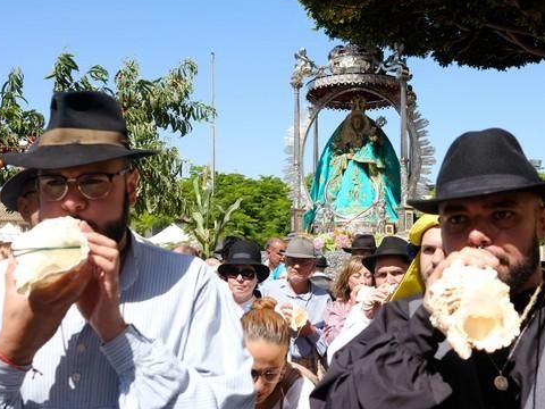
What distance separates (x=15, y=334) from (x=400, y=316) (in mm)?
1164

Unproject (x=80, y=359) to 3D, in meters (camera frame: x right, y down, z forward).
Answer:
(-0.56, 0.45, 2.09)

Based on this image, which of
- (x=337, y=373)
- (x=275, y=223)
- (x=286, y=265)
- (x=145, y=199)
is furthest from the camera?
(x=275, y=223)

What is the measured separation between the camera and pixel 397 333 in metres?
2.08

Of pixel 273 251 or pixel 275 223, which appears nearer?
pixel 273 251

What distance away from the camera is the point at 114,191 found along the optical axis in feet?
7.12

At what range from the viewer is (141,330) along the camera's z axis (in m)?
2.15

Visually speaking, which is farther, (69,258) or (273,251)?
(273,251)

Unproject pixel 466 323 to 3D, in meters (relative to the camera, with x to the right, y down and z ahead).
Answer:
(0.50, 0.31, 1.89)

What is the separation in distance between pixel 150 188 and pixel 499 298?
1433 cm

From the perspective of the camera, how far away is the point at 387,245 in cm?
573

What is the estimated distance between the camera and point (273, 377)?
3.28m

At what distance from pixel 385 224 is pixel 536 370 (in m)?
20.0

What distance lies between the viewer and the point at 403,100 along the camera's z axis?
71.8ft

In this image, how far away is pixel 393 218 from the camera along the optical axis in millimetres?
22345

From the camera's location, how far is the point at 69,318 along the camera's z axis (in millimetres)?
2171

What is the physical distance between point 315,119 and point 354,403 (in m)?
21.3

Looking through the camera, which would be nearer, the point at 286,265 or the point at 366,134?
the point at 286,265

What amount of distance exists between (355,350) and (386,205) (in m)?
20.5

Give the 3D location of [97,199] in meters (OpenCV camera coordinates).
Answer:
(-0.52, -0.01, 2.13)

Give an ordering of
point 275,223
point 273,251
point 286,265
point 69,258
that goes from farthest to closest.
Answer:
point 275,223 → point 273,251 → point 286,265 → point 69,258

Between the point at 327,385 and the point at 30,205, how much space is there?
2113mm

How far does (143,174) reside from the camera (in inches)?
598
